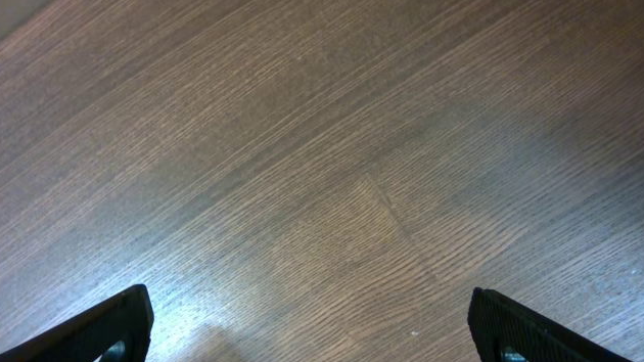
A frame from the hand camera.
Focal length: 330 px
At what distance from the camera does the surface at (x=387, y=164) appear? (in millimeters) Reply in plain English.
That's 253 mm.
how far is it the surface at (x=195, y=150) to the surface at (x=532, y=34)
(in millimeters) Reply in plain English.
I'd say 278 mm.
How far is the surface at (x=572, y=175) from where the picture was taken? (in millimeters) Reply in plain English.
I'd estimate 240 mm.
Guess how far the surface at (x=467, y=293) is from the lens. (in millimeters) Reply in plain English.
239 mm.
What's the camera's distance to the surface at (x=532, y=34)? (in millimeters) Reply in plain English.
Estimated at 252 mm.
